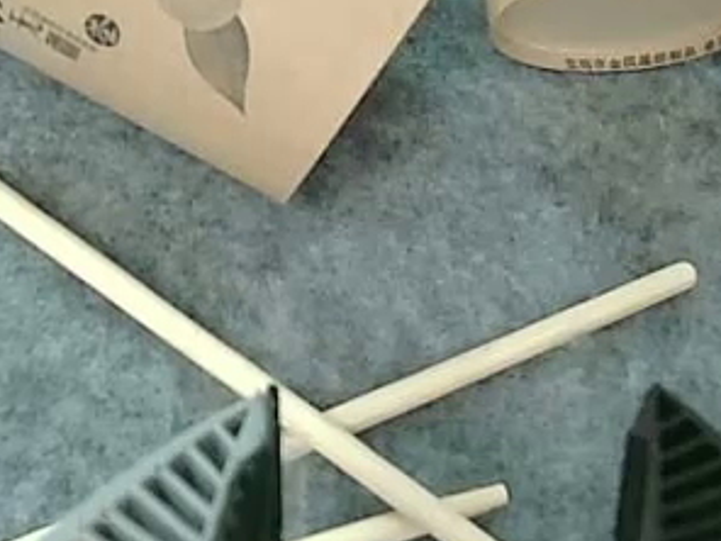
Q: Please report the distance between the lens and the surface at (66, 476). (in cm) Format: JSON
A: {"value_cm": 18}
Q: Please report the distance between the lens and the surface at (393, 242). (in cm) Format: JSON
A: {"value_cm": 20}
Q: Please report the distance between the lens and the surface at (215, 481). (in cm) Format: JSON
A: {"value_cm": 11}
